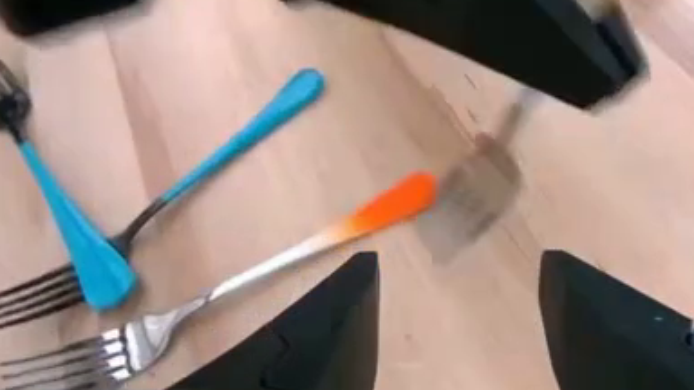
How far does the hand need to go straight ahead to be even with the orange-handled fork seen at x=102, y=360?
About 8cm
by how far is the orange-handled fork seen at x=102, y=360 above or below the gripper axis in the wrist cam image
9cm down
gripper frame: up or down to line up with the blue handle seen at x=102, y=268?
Down
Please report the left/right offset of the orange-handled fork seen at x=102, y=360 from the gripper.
13cm to the left
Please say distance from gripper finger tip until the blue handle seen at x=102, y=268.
About 19cm
